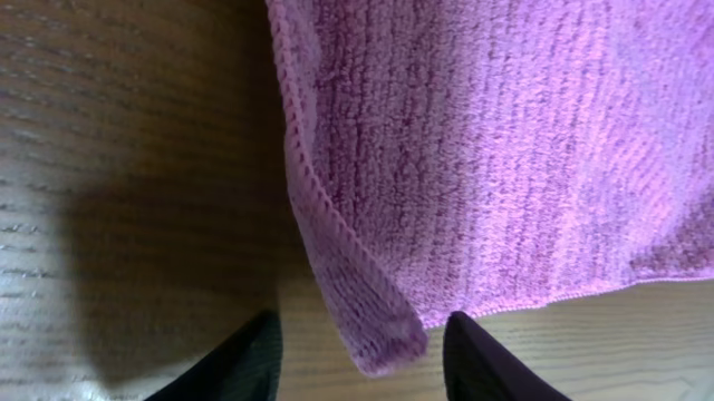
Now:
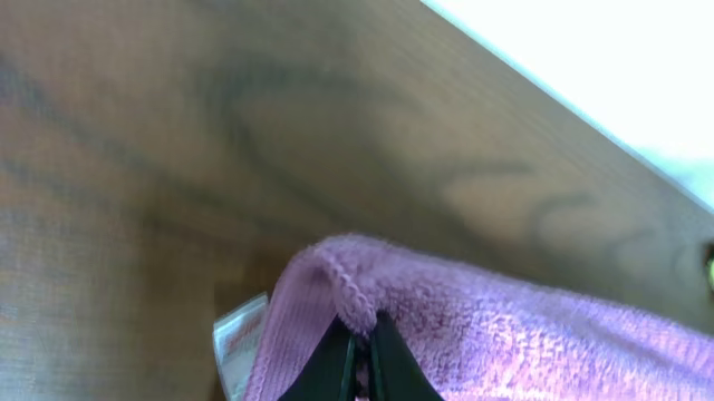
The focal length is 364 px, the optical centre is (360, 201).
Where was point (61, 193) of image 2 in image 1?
out of view
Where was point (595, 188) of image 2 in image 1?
out of view
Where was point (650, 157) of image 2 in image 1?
out of view
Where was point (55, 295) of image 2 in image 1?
out of view
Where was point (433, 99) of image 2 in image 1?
out of view
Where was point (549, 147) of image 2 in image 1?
out of view
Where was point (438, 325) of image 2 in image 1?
moved
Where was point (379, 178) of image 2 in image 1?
out of view
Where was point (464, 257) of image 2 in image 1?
out of view
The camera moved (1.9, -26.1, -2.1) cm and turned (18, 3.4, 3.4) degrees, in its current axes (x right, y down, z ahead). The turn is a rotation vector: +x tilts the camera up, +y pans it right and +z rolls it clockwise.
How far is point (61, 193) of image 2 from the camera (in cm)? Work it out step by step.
Match in image 1: out of view, so can't triangulate
Depth: about 11.0 cm
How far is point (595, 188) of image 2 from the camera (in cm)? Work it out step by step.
Match in image 1: out of view, so can't triangulate
Depth: about 29.2 cm
